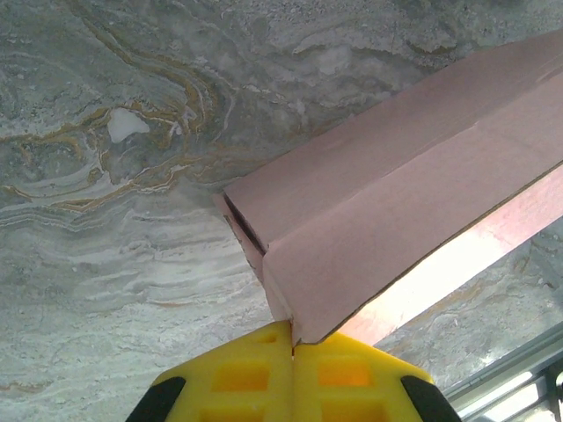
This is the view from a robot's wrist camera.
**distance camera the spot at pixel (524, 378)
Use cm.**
~32.5 cm.

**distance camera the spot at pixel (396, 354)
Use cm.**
~27.7 cm.

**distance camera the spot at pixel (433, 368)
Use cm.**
~29.0 cm.

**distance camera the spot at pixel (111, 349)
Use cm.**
~21.5 cm.

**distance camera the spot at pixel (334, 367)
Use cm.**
~7.1 cm.

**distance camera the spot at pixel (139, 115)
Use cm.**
~19.6 cm.

